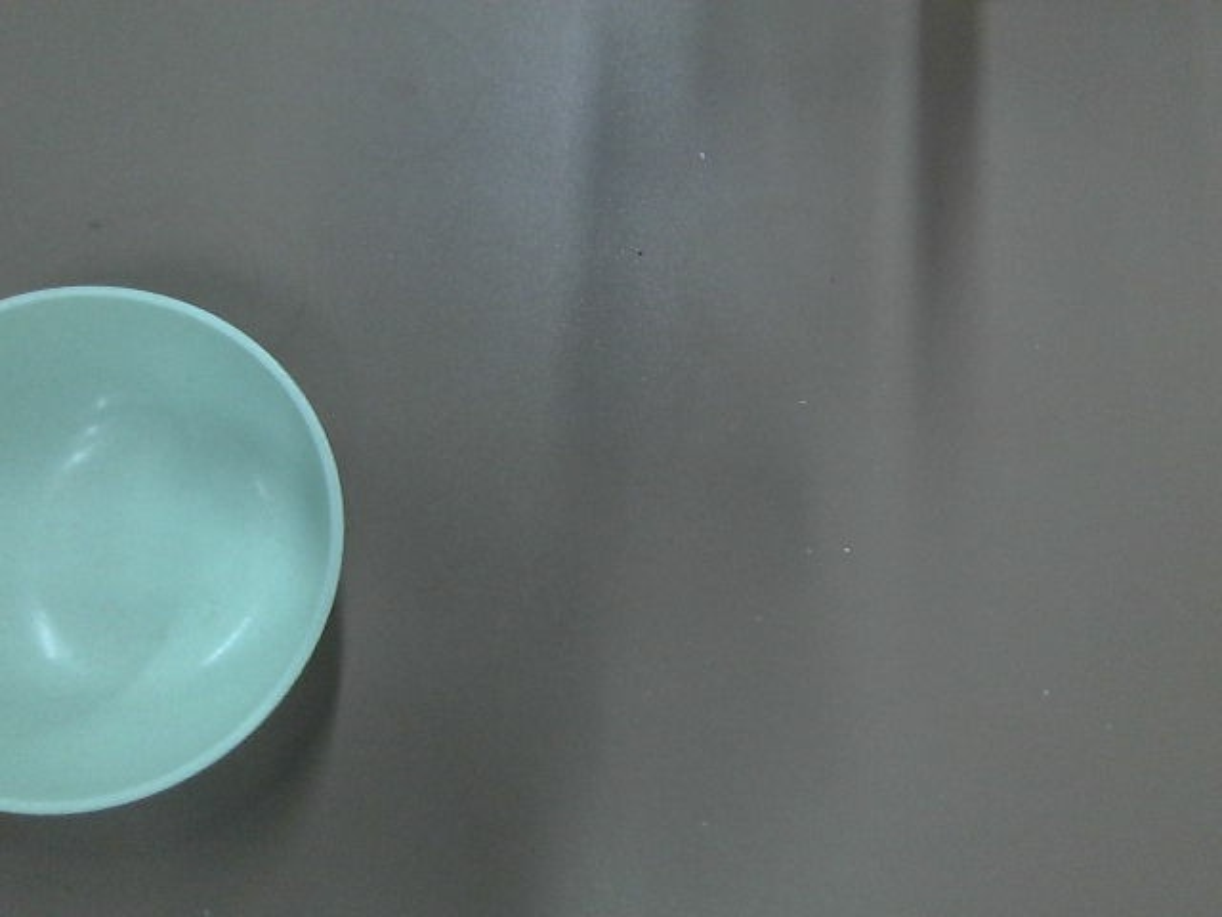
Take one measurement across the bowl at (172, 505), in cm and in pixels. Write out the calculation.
Real size ~ 12.6 cm
Edge pixels: (171, 300), (171, 786)
Size in the image = 786 - 300 = 486 px
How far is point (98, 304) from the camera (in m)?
0.240
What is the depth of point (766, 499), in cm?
30.2
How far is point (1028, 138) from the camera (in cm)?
33.1
